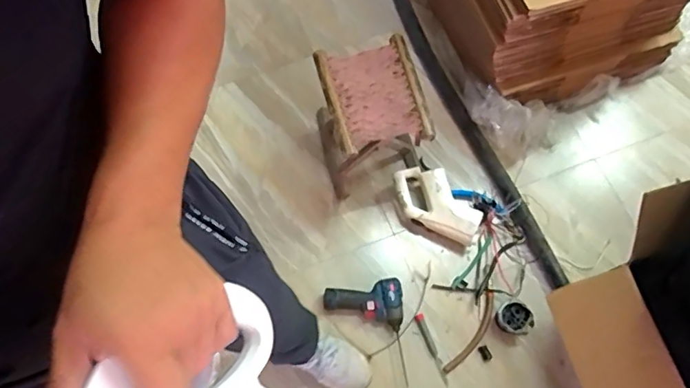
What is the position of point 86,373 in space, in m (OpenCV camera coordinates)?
(-0.140, 0.098, 0.282)

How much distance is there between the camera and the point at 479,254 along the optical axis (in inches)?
53.96

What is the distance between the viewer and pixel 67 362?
0.911 ft

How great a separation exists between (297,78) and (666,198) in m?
1.041

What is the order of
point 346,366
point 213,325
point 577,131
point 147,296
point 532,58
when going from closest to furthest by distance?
point 147,296
point 213,325
point 346,366
point 532,58
point 577,131

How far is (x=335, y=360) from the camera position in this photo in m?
1.197

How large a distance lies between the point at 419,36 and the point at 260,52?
508mm

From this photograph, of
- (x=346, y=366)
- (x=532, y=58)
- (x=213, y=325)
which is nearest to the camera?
(x=213, y=325)

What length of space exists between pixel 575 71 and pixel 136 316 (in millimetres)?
1563

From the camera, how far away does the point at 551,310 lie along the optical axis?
4.062ft

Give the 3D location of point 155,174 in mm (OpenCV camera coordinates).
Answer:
(-117, -12, 321)

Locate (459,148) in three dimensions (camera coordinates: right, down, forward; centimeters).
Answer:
(33.0, -13.0, 149.8)

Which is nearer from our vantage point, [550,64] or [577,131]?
[550,64]

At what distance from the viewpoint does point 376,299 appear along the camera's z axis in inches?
50.02

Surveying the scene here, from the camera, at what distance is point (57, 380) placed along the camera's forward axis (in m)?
0.274

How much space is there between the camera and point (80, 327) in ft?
0.919

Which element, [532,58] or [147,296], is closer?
[147,296]

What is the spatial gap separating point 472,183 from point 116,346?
1278 millimetres

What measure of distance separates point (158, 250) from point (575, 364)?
1.166m

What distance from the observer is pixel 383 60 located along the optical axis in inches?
49.81

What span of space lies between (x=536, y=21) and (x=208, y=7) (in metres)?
1.076

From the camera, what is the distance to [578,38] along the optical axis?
1.379 meters

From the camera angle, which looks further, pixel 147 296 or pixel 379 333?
pixel 379 333
